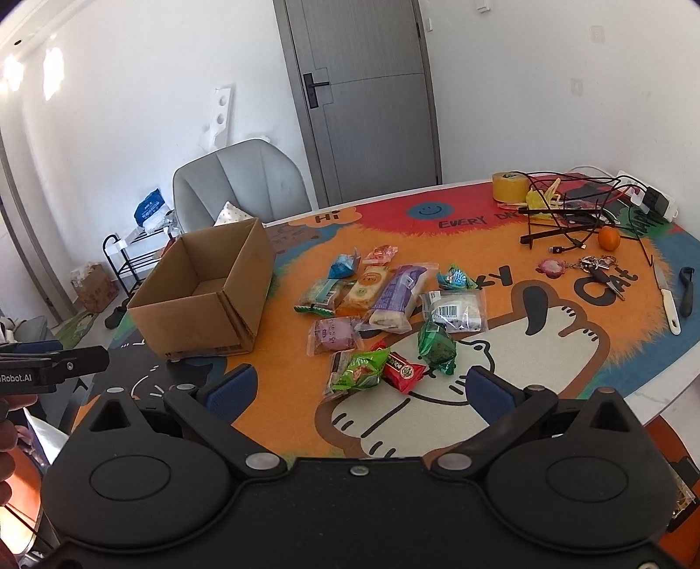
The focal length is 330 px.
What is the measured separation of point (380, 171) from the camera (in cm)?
199.3

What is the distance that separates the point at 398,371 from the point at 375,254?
194mm

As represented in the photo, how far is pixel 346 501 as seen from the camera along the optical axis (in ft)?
0.153

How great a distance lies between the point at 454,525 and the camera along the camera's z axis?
0.131 feet

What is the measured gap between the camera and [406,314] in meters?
0.347

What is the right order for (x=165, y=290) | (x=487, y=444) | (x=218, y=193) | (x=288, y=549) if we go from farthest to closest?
(x=218, y=193) → (x=165, y=290) → (x=487, y=444) → (x=288, y=549)

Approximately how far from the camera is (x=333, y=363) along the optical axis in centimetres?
31.5

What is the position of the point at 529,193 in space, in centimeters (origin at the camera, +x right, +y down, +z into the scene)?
(30.9, -17.4, 52.2)

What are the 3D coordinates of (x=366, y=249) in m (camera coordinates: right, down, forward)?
(0.011, -0.063, 0.527)

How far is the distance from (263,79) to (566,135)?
160.9 cm

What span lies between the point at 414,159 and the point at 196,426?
2.131 metres

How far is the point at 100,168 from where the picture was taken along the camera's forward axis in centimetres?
160.7

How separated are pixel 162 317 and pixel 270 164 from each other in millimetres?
834

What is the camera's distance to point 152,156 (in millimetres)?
1671

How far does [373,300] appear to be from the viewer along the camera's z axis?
0.389m

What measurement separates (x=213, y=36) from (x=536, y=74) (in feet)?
5.625

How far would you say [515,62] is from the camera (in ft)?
2.808

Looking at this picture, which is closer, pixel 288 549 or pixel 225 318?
pixel 288 549

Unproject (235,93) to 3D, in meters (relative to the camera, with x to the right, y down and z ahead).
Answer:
(-0.731, -1.145, 1.571)

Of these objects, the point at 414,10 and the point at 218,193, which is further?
the point at 414,10

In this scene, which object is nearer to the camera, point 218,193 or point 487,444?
point 487,444

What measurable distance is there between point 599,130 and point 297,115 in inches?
63.05

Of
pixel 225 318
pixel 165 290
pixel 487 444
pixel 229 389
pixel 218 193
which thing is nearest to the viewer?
pixel 487 444
